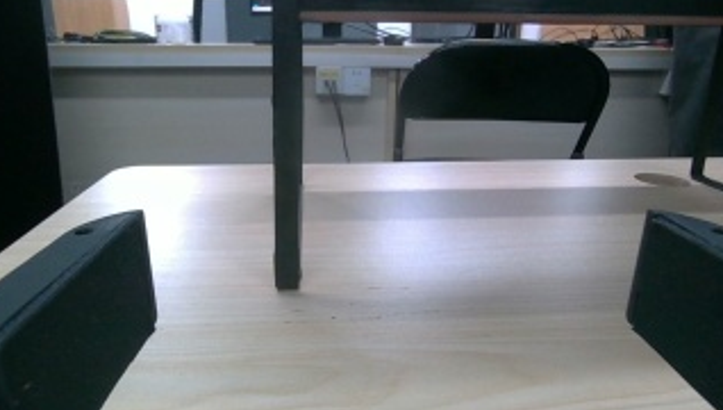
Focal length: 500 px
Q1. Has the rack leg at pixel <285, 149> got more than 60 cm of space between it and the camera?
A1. No

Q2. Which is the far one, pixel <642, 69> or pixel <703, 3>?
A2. Pixel <642, 69>

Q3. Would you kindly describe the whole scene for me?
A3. A pale table fills the foreground, with a black frame standing on it and dark gripper fingers at the left and right edges. Behind the table is a black chair in front of a light wall with an electrical outlet and a cable. Further back, a ledge or counter holds cables and what looks like computer equipment.

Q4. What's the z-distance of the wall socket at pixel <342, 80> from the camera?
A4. 151.9 cm

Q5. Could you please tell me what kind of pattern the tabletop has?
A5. Light wood grain

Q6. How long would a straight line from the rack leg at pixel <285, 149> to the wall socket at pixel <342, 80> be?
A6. 129.7 cm

